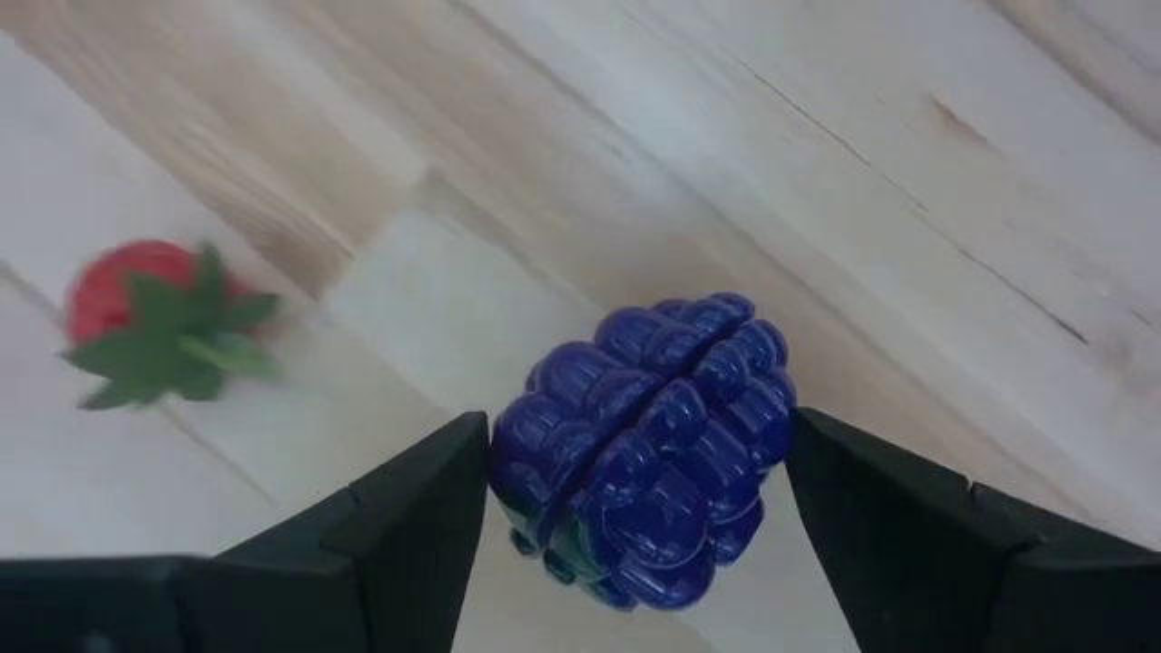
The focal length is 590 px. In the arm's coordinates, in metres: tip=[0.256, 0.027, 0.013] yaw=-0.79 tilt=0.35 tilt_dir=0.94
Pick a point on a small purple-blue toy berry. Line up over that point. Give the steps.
Small purple-blue toy berry: pixel (643, 438)
Where the gripper would land: (640, 430)
Gap right in the image ~ 0.000 m
Gap up in the image ~ 0.001 m
Image right, in the arm's axes = (cos(yaw), sin(yaw)) = (cos(-0.79), sin(-0.79)) = (0.704, -0.710)
Image up, in the arm's axes = (-sin(yaw), cos(yaw)) = (0.710, 0.704)
Move = gap right * image right + gap up * image up = 0.000 * (0.704, -0.710) + 0.001 * (0.710, 0.704) = (0.001, 0.001) m
Target = tip + move = (0.256, 0.027) + (0.001, 0.001) = (0.257, 0.028) m
Length of the move = sqrt(0.001**2 + 0.001**2) = 0.001 m
Already lined up (within 0.02 m)? 0.001 < 0.02, so yes
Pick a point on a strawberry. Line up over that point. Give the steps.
Strawberry: pixel (164, 314)
Where the gripper would land: (640, 430)
Gap right in the image ~ -0.092 m
Gap up in the image ~ 0.021 m
Image right, in the arm's axes = (cos(yaw), sin(yaw)) = (cos(-0.79), sin(-0.79)) = (0.704, -0.710)
Image up, in the arm's axes = (-sin(yaw), cos(yaw)) = (0.710, 0.704)
Move = gap right * image right + gap up * image up = -0.092 * (0.704, -0.710) + 0.021 * (0.710, 0.704) = (-0.050, 0.080) m
Target = tip + move = (0.256, 0.027) + (-0.050, 0.080) = (0.206, 0.107) m
Length of the move = sqrt((-0.050)**2 + 0.080**2) = 0.094 m
Already lined up (within 0.02 m)? 0.094 >= 0.02, so no
